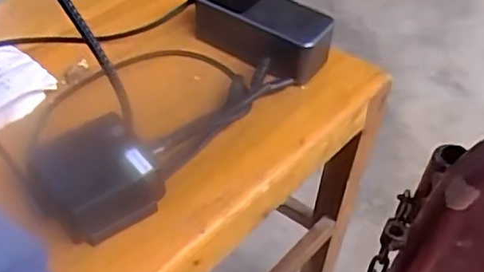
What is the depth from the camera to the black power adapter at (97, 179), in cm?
44.4
